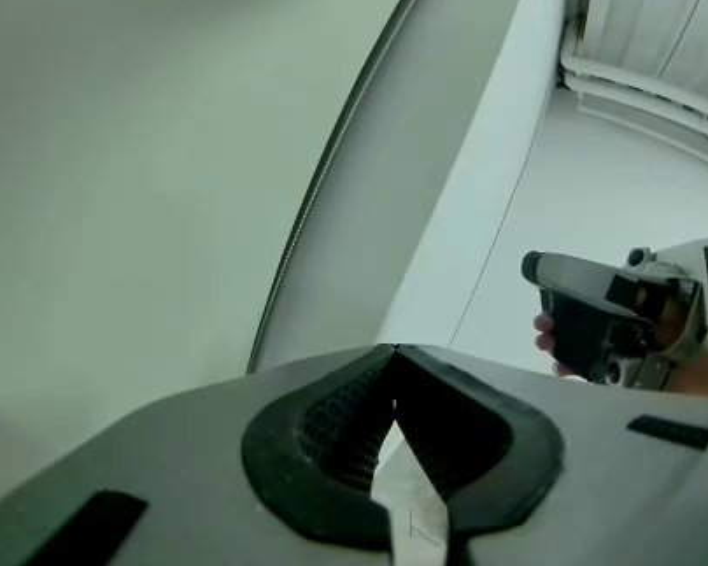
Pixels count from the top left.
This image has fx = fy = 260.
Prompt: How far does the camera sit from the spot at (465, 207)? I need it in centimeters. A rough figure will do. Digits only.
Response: 35

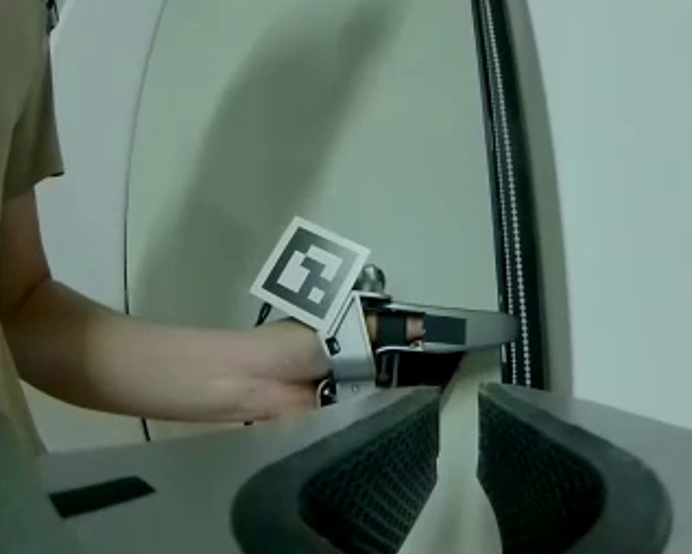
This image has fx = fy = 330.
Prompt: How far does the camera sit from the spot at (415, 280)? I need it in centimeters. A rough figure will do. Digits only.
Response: 37

